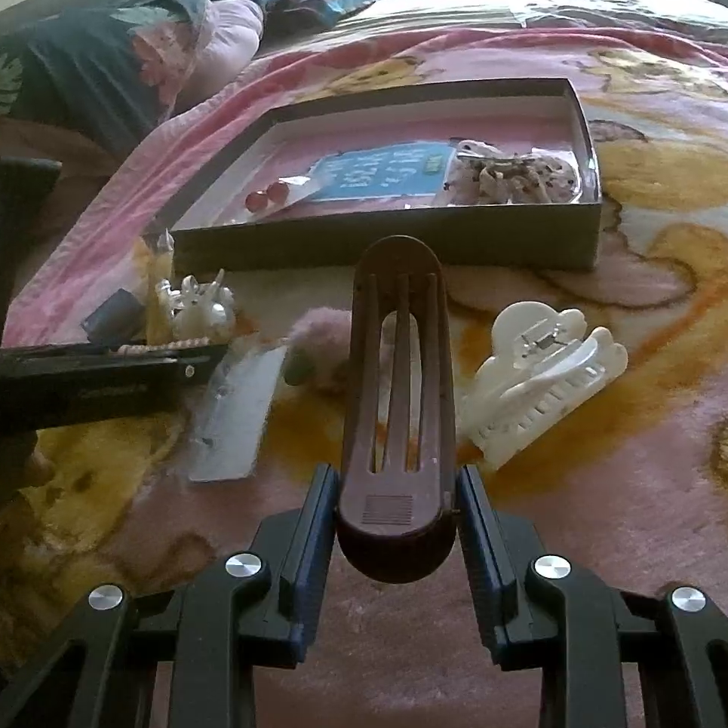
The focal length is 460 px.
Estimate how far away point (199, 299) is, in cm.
23.6
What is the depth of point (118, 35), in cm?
43.2
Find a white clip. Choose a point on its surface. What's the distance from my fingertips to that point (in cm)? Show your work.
Where the fingertips would meet: at (399, 491), depth ≈ 12.9 cm
White clip: at (545, 367), depth ≈ 15.1 cm
Ahead = object depth - fingertip depth = 15.1 - 12.9 = 2.2 cm
Right of the fingertips ≈ 4.9 cm
Down from the fingertips ≈ -3.5 cm
Straight-line distance = √(ahead² + right² + down²) = √(2.2² + 4.9² + (-3.5)²) = 6.4 cm
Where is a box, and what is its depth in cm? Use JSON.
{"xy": [511, 115], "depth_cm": 36.3}
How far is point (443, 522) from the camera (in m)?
0.100
